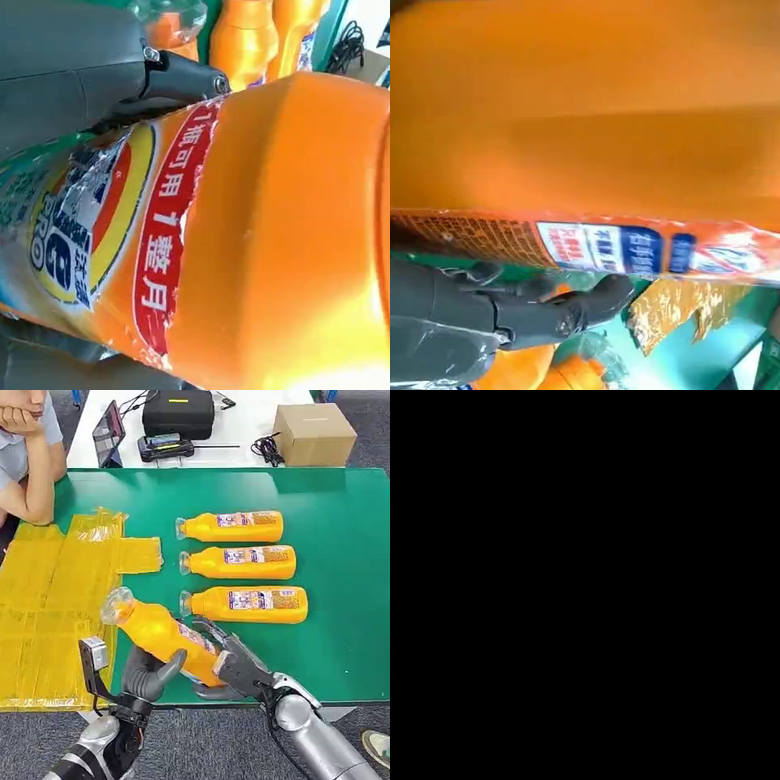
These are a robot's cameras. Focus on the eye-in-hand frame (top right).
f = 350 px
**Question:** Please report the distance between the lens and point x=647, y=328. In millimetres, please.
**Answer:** Roughly 433 millimetres

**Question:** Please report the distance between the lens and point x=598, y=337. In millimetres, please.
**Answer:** Roughly 384 millimetres

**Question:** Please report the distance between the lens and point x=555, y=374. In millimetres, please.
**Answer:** Roughly 336 millimetres

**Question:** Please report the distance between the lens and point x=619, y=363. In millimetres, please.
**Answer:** Roughly 437 millimetres

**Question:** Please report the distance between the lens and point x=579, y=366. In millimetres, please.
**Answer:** Roughly 347 millimetres

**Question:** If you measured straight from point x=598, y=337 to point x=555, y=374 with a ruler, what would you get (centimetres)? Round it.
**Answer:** Roughly 7 centimetres

